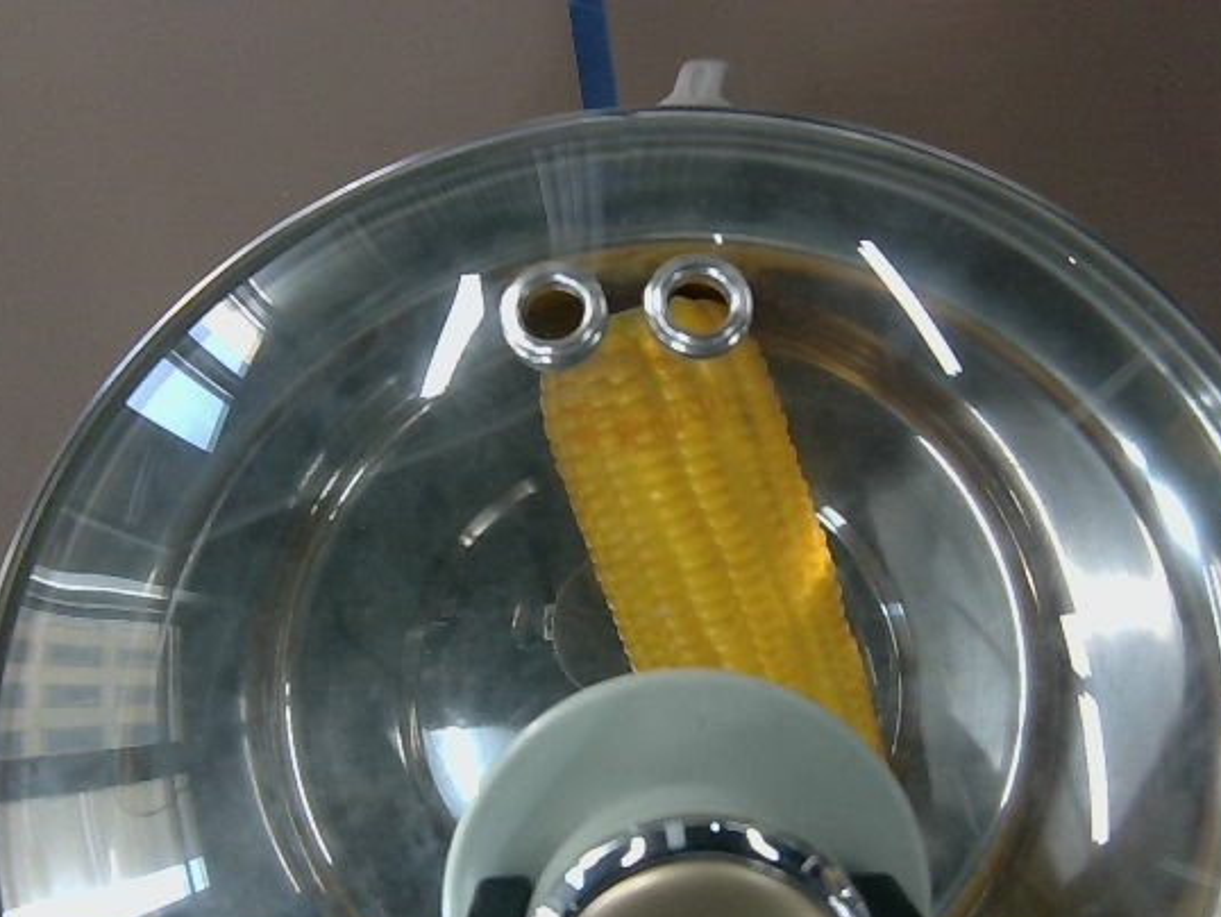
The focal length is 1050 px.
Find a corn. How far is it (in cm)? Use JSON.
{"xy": [675, 455], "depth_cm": 21.5}
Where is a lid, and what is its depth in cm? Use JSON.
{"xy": [300, 589], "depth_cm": 23.5}
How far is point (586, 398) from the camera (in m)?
0.217
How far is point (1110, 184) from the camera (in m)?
0.297
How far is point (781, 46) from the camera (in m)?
0.293
